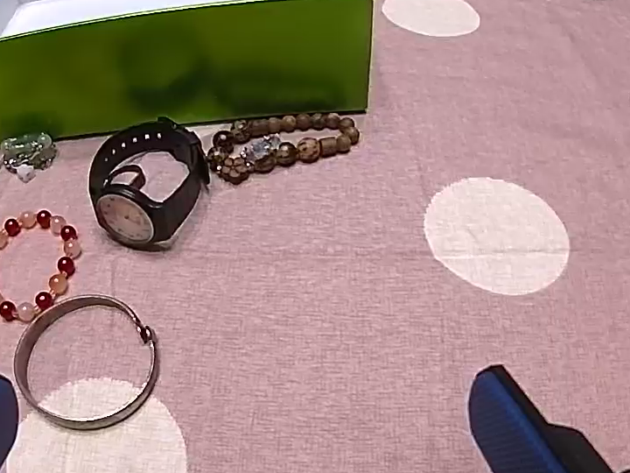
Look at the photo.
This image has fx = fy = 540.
Compared to 1 inch, is the black watch at (139, 222) wider? Yes or no? Answer: Yes
